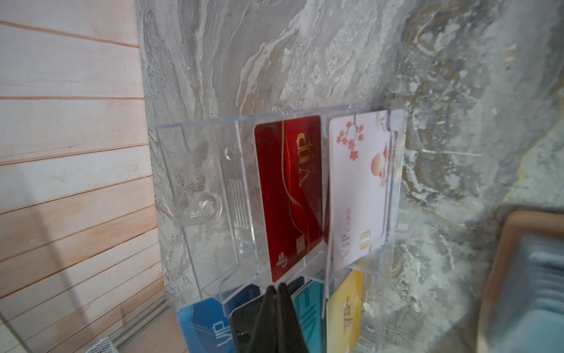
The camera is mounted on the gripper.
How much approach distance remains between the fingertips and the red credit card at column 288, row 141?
1.7 inches

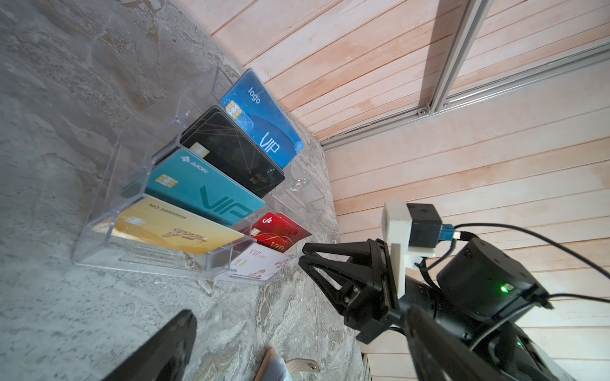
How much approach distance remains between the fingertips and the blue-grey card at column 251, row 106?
4.1 inches

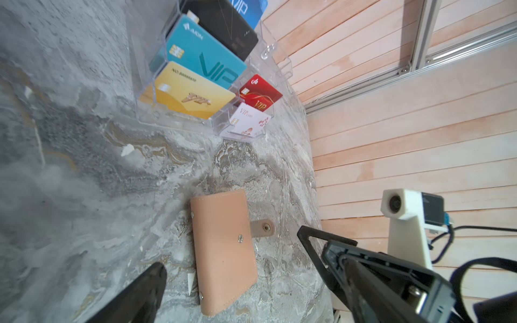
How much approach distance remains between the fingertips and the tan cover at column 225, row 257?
2.7 inches

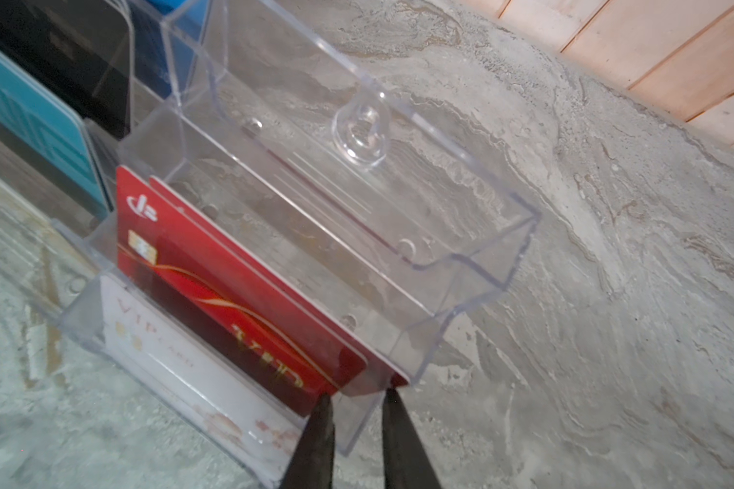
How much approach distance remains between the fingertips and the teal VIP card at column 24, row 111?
2.4 inches

